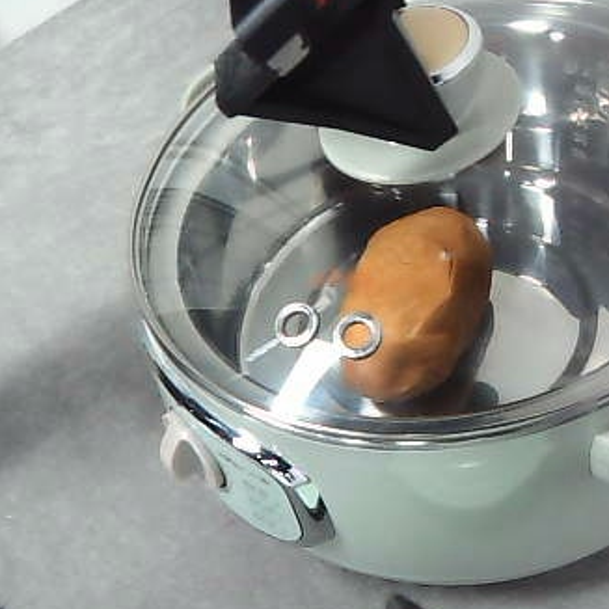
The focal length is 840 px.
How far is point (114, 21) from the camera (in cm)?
71.1
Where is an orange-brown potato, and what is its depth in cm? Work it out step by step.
Pixel: (421, 276)
Endpoints: (382, 400), (446, 208)
Size in pixels = √((446 - 382)² + (400 - 208)²) = 202 px
Real size ≈ 8.7 cm
Depth = focal length × real size / size in pixels = 840 × 8.7 / 202 = 36.2 cm
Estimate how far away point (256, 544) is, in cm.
41.7
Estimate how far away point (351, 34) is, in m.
0.271
